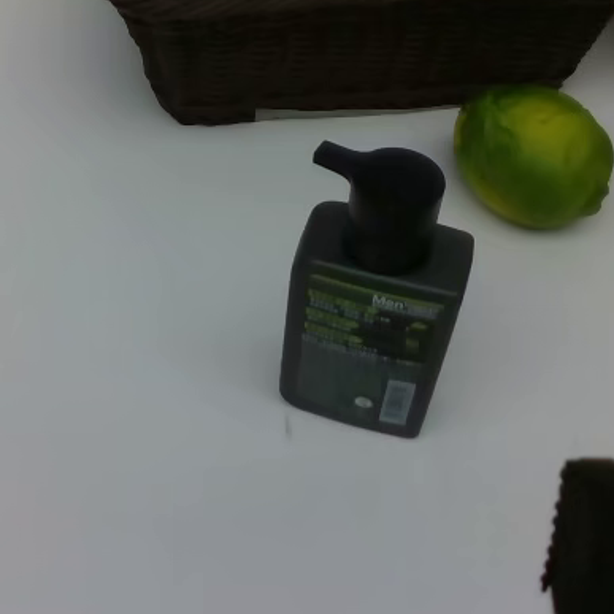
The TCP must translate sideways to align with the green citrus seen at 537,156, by 6.0 inches right.
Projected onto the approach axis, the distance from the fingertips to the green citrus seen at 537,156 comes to 13.4 inches.
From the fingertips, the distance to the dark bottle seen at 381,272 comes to 9.1 inches.
